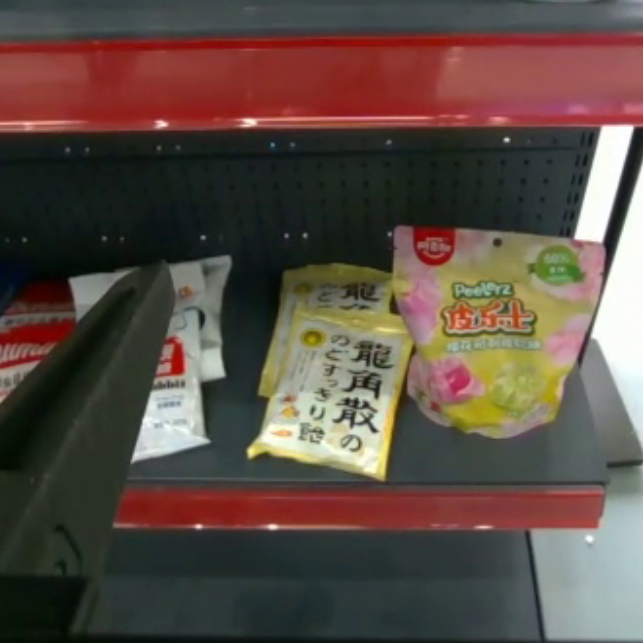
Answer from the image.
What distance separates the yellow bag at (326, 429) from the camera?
23.6 inches

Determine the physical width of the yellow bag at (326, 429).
4.8 inches

